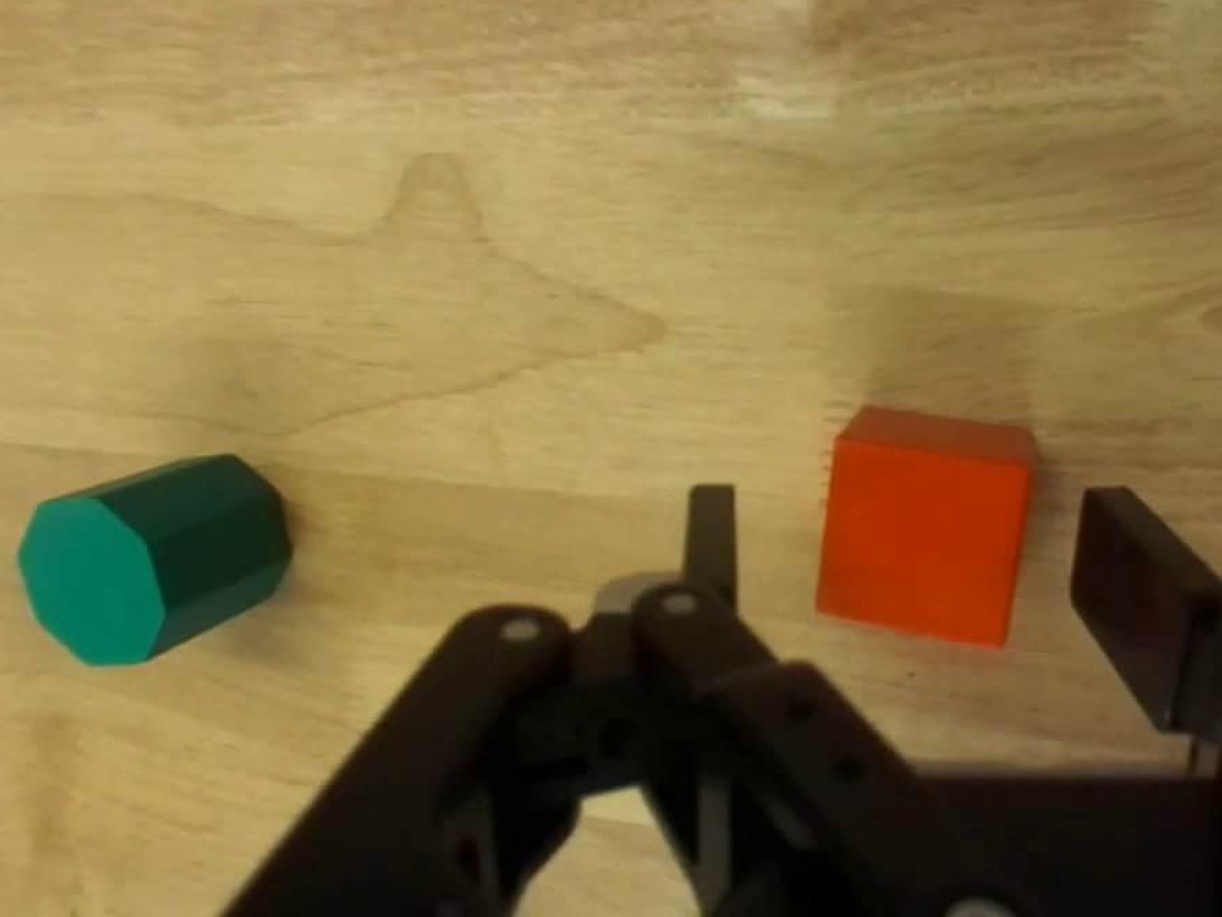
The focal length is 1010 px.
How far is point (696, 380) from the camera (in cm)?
20.4
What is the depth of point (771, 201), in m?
0.19
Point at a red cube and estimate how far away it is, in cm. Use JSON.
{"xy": [921, 531], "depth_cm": 16.7}
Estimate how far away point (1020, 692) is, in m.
0.20
